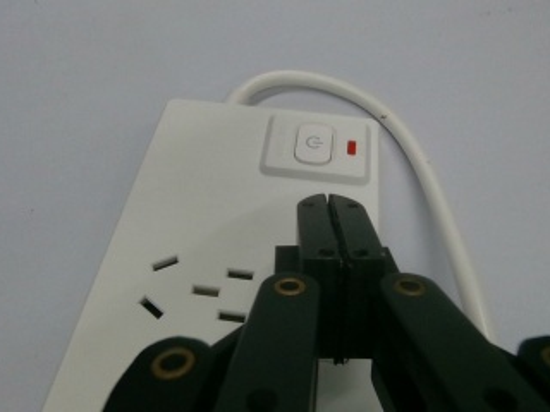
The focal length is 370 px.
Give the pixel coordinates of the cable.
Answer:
(432,172)

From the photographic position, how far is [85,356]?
10.3 centimetres

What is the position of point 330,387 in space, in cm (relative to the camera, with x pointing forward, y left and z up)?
(8.3, -1.3, -4.1)

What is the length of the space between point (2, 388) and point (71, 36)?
0.18 m

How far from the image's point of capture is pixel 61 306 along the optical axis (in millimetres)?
135

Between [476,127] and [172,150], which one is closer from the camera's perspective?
[172,150]

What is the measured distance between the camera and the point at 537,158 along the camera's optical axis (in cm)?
16.4

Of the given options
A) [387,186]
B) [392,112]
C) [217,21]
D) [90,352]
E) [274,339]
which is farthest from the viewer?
[217,21]

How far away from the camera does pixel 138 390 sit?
52 mm

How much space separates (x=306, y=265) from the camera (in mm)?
78

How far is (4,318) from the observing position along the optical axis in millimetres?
134

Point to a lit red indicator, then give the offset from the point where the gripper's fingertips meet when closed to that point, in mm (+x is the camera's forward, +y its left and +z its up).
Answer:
[353, 148], offset (22, -15, 29)

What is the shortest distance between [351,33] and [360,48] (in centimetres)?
1.4

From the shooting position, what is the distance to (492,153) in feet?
0.55

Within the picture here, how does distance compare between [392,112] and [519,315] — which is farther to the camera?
[392,112]

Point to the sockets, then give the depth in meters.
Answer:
(198, 290), 0.112 meters

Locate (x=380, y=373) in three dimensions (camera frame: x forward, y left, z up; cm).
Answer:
(7.3, -2.1, -3.3)

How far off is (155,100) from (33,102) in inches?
2.36

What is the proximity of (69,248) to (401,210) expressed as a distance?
0.13m

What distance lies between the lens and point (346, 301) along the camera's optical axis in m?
0.08
